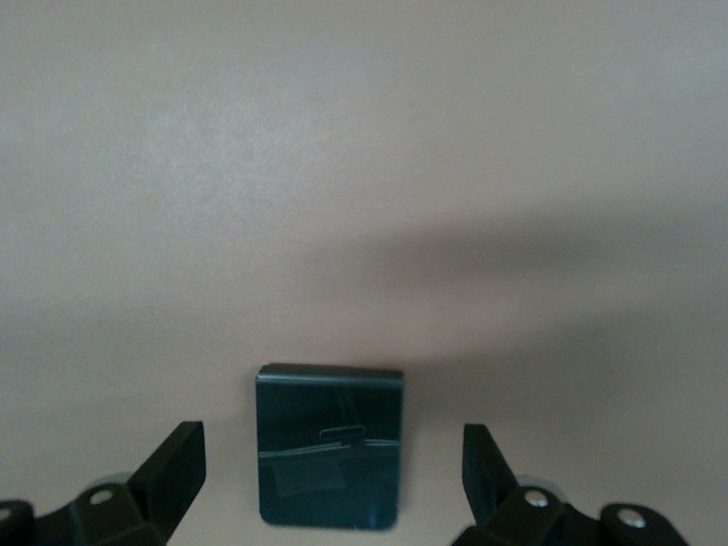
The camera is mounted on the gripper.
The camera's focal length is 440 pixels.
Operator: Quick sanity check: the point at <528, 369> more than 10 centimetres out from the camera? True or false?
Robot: true
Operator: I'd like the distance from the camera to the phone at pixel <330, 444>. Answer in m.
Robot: 0.217 metres
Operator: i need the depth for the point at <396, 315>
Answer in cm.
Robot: 22.0 centimetres
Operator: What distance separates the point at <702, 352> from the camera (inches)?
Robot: 8.4 inches
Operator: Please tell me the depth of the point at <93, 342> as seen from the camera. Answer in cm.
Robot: 23.1 centimetres
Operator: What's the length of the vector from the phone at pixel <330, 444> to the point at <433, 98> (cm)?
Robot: 17.3 centimetres
